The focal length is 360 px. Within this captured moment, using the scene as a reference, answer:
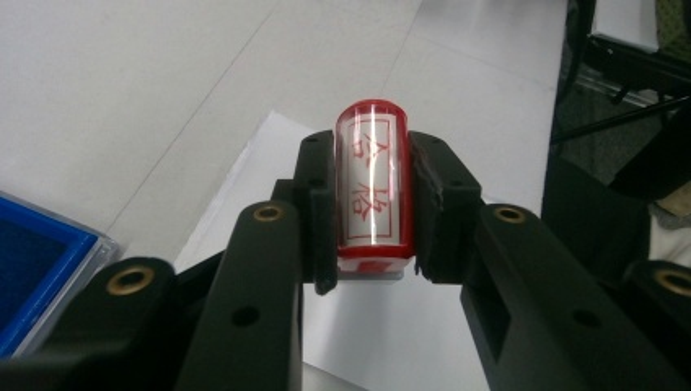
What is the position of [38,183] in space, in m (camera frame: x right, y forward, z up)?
(-0.150, 0.171, 0.006)

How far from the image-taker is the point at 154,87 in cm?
20.3

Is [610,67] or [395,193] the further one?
[610,67]

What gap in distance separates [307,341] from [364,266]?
0.230 feet

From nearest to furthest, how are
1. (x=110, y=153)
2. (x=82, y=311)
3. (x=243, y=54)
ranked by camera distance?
1. (x=82, y=311)
2. (x=110, y=153)
3. (x=243, y=54)

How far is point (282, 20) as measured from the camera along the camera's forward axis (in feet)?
0.783

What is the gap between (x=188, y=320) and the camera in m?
0.068

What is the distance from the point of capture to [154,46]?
21.6cm

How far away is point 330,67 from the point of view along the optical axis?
0.739 feet

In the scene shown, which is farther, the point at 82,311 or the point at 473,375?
the point at 473,375

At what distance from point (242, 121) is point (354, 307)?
0.119 m

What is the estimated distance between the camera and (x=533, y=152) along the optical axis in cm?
21.4

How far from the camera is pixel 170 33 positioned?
0.728 feet

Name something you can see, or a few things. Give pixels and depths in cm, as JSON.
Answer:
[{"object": "red cylindrical stamp", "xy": [372, 189], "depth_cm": 9.9}]

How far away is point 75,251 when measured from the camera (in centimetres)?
14.5

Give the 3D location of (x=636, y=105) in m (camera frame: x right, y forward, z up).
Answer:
(1.050, 1.267, 0.328)

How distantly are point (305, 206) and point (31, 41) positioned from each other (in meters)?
0.232

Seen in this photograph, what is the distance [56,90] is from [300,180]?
19.1 centimetres
